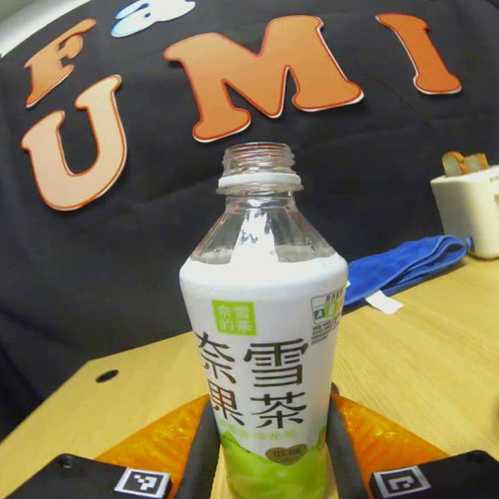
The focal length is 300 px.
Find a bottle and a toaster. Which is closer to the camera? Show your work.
Bottle: at (265, 336), depth: about 8.6 cm
Toaster: at (485, 210), depth: about 37.9 cm
Compare the depths: 8.6 < 37.9
Closer to the camera: bottle
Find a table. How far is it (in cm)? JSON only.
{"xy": [456, 347], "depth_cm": 24.5}
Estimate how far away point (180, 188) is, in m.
0.511
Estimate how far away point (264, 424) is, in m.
0.096
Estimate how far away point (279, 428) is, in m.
0.097
